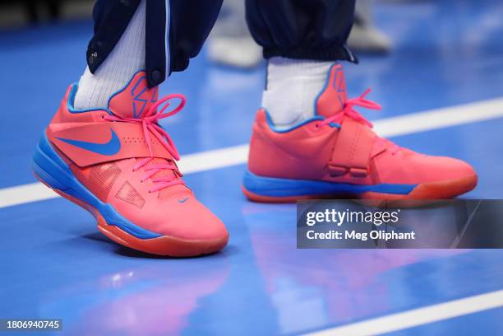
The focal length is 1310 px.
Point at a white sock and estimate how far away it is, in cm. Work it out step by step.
Position in the image: (293, 89)
Edge pixels: (274, 123), (309, 61)
Size in the image = sqrt((309 - 274)**2 + (123 - 61)**2) = 71 px
Actual size ~ 9.7 cm
Depth = focal length * actual size / size in the image = 1310 * 9.7 / 71 = 179.0 cm
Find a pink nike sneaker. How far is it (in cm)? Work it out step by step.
Position in the image: (344, 158)
Edge pixels: (251, 147), (476, 175)
Size in the image = sqrt((476 - 251)**2 + (175 - 147)**2) = 227 px
Actual size ~ 30.5 cm
Depth = focal length * actual size / size in the image = 1310 * 30.5 / 227 = 176.0 cm
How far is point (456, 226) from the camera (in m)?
1.607
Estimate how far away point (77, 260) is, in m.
1.578
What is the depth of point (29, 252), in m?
1.611
